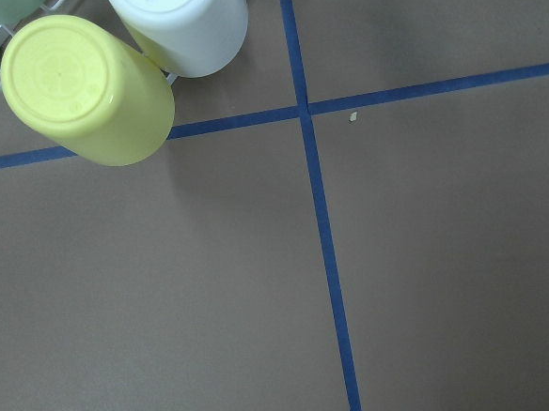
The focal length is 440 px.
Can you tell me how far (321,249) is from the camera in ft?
1.202

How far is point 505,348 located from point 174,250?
29.4 centimetres

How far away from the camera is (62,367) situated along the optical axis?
36.7 centimetres

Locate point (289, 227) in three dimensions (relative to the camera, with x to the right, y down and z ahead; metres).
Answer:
(0.012, 0.019, 0.366)

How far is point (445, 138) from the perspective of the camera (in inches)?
14.34

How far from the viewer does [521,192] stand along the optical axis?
366mm

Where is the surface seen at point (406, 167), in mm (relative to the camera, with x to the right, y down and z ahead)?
(110, -32, 365)

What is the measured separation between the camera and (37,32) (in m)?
0.201

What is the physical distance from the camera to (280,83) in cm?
36.2

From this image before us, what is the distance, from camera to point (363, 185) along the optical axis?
1.198 feet

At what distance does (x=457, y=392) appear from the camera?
371 millimetres

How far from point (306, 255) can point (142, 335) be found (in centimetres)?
15.3

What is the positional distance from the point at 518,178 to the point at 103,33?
13.08 inches

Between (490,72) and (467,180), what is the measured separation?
9.2 cm

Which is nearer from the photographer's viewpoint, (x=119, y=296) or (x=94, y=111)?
(x=94, y=111)

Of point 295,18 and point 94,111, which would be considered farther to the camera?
point 295,18

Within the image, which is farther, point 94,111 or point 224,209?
point 224,209

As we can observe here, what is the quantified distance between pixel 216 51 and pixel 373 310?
0.241m

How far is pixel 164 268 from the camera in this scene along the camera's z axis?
14.39 inches

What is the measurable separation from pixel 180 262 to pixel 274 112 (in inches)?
5.80

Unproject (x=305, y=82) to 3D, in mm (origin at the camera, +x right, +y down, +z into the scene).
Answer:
(25, -102, 362)
